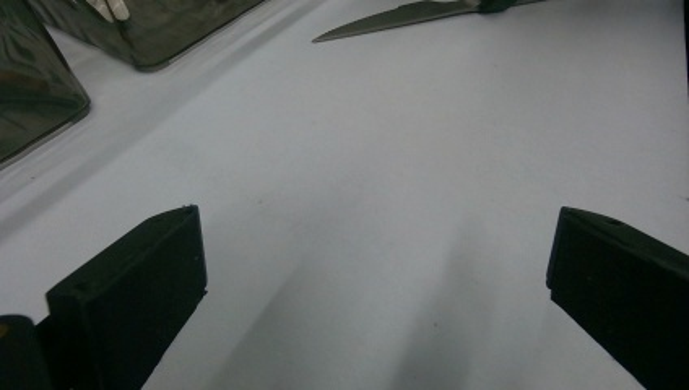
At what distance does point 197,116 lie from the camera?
0.553 ft

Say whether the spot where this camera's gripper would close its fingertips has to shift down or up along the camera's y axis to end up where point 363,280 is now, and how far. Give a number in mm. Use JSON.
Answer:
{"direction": "down", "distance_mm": 24}

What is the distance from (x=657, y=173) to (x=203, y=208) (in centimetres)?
20.9

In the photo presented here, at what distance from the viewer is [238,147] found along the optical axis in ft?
0.520

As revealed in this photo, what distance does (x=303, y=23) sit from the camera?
8.75 inches

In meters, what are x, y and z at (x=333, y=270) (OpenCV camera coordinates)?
(-0.003, 0.028, 0.127)

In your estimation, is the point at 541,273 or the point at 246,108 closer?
the point at 541,273

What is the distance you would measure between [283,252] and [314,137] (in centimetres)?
6.0

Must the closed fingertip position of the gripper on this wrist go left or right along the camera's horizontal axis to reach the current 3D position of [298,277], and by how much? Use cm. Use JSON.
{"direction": "left", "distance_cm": 2.7}

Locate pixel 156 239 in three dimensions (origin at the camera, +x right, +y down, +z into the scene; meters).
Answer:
(-0.037, 0.009, 0.070)

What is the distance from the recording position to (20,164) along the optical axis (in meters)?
0.145

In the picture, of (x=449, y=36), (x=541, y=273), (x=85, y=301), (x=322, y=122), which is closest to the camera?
(x=85, y=301)

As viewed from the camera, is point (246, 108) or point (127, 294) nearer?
point (127, 294)

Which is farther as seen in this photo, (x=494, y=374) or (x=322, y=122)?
(x=322, y=122)

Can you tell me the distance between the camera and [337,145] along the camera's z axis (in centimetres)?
16.3

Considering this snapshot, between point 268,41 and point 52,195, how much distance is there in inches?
5.34

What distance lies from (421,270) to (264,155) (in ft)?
0.273

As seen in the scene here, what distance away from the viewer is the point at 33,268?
12.0cm

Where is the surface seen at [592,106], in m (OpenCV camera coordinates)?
(0.139, -0.049, 0.194)

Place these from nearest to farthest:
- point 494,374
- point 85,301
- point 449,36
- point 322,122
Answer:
point 85,301 < point 494,374 < point 322,122 < point 449,36

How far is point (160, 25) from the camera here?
0.175 m

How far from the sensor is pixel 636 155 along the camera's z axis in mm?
174

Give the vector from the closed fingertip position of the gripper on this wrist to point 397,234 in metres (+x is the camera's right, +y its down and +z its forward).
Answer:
(0.011, 0.009, 0.025)

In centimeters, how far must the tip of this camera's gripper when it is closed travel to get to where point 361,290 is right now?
2.9

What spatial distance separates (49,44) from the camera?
14.0cm

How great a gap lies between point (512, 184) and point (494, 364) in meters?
0.079

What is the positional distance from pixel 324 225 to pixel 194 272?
0.063 metres
